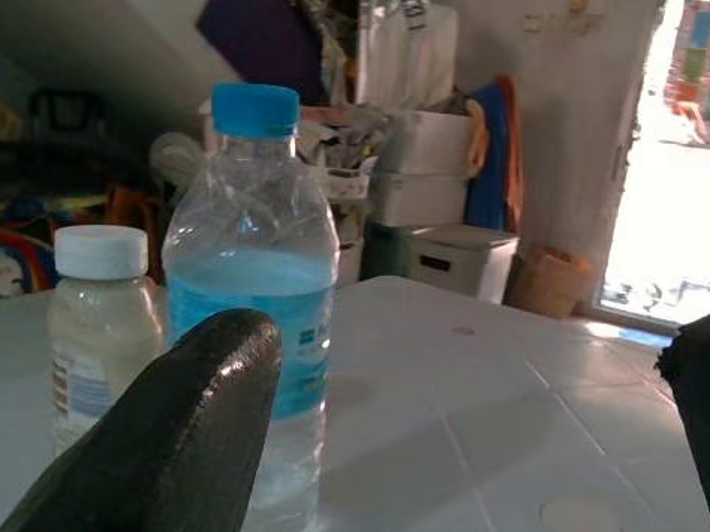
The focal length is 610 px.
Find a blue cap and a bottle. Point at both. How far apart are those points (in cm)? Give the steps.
Blue cap: pixel (249, 110), depth ≈ 21.3 cm
Bottle: pixel (252, 237), depth ≈ 21.6 cm
Offset in the image plane ≈ 4.4 cm
Depth offset = 21.6 − 21.3 = 0.3 cm
Total distance = √(offset in the image plane² + depth offset²) = √(4.4² + 0.3²) = 4.4 cm
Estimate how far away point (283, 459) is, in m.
0.245
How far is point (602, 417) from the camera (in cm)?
49.2
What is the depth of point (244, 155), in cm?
21.8
